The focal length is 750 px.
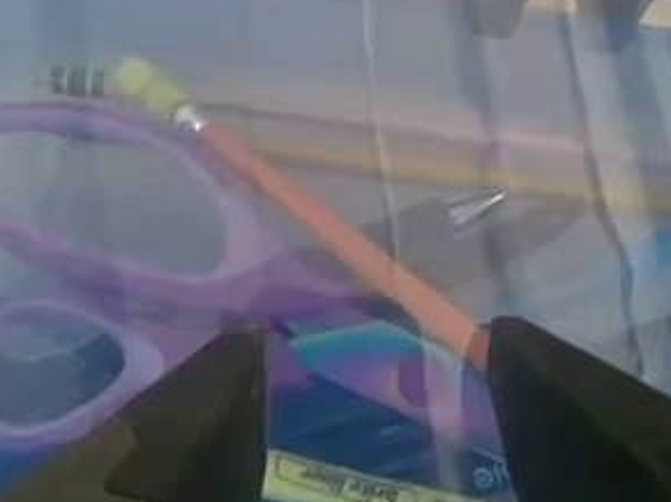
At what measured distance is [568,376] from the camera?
0.085 meters

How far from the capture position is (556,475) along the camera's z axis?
0.087 meters

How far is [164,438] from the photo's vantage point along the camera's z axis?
0.222 feet

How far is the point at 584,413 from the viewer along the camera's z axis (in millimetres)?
79

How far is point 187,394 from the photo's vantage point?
0.078m

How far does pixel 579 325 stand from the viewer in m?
0.186

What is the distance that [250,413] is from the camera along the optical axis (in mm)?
84

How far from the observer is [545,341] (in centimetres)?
9.6
